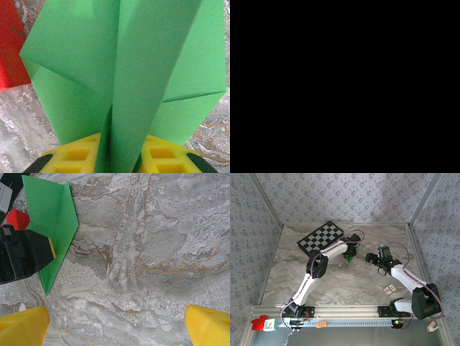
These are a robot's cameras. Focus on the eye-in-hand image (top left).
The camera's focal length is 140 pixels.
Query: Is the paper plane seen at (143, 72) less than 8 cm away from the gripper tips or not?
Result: Yes.
